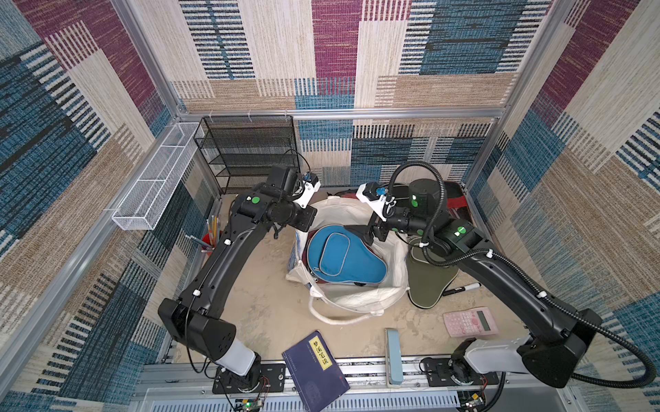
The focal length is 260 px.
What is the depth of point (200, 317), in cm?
40.6
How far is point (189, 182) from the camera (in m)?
1.041
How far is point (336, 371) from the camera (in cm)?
74.9
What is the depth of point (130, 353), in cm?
72.6
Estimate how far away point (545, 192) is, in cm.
81.3
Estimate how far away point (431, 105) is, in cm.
96.6
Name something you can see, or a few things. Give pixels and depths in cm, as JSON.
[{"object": "dark blue book", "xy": [311, 366], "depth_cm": 76.3}, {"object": "white wire mesh basket", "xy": [142, 207], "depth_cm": 71.4}, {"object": "pink calculator", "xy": [473, 322], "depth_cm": 83.0}]
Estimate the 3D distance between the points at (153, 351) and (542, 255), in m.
1.266
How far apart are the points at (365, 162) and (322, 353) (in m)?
0.776
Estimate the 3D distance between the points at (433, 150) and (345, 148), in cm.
38.1
